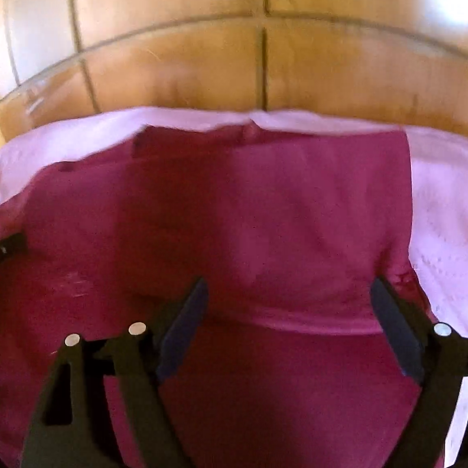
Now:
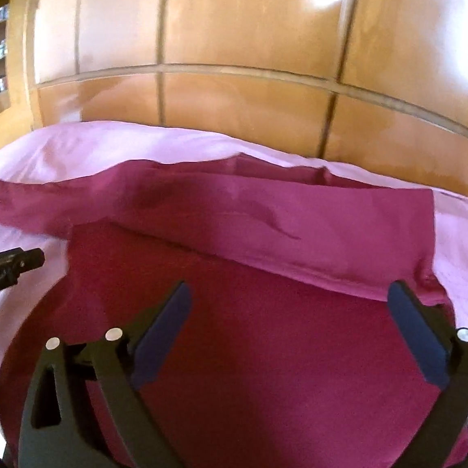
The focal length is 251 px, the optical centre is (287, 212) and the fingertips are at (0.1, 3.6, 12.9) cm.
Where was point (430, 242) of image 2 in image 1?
[406, 210]
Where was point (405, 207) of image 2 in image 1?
[361, 162]
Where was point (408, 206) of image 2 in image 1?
[364, 161]
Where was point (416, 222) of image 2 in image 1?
[380, 184]
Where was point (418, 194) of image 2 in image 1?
[385, 141]
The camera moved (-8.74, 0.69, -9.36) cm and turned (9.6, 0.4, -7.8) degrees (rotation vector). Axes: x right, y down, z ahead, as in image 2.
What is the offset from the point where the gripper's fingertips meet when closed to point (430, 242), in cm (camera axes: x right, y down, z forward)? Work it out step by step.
Match in image 1: (406, 210)
Lens distortion: too large to triangulate
Depth by eye ~ 26.7 cm
Right of the camera ~ 17.4 cm
Down from the camera ~ 3.6 cm
Offset = (right, down, depth) - fingertips = (17.4, 3.6, 26.7) - (0.1, 3.6, 12.9) = (17.3, 0.0, 13.8) cm
If I closed now, would that point be between the fingertips? no
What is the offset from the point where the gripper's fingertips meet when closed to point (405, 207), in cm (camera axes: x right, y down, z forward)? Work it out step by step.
Match in image 1: (361, 162)
Lens distortion: too large to triangulate
Depth by eye ~ 29.5 cm
Right of the camera ~ 15.2 cm
Down from the camera ~ -0.6 cm
Offset = (right, down, depth) - fingertips = (15.2, -0.6, 29.5) - (0.1, 3.6, 12.9) = (15.1, -4.2, 16.6) cm
If I closed now, would that point be between the fingertips? no
